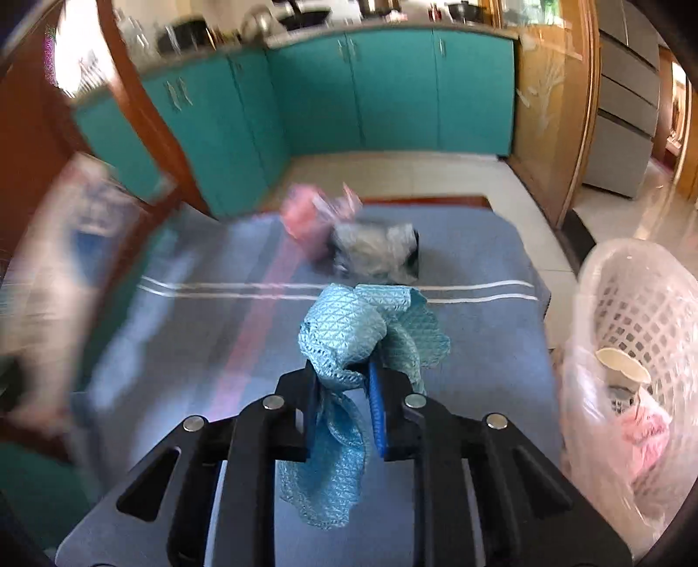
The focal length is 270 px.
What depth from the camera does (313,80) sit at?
3.541ft

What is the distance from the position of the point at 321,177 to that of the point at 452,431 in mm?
1410

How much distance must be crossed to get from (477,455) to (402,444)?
0.082 ft

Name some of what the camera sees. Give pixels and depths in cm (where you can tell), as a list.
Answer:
- crumpled light-blue cloth [349,332]: 10.8 cm
- lined white basket [633,305]
- pink wrapper [310,214]: 23.6 cm
- black-and-clear plastic bag [375,249]
- paper cup [622,364]

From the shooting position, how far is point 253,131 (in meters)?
1.017

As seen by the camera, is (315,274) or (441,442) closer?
(441,442)

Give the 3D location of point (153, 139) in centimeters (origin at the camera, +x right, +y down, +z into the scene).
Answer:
(-26.4, -19.7, 25.8)

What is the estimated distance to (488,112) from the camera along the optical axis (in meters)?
1.043

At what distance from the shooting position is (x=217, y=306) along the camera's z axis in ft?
0.832

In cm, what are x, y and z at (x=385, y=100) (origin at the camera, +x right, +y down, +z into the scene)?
(20.2, -92.6, 112.6)

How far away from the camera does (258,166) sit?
3.626ft

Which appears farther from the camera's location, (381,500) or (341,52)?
(341,52)

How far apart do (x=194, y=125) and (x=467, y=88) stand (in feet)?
4.058

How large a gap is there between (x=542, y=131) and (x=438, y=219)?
1093 millimetres

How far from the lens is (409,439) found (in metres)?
0.067

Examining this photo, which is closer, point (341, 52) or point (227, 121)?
point (227, 121)

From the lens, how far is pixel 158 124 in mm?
256

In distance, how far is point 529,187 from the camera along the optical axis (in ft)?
3.395
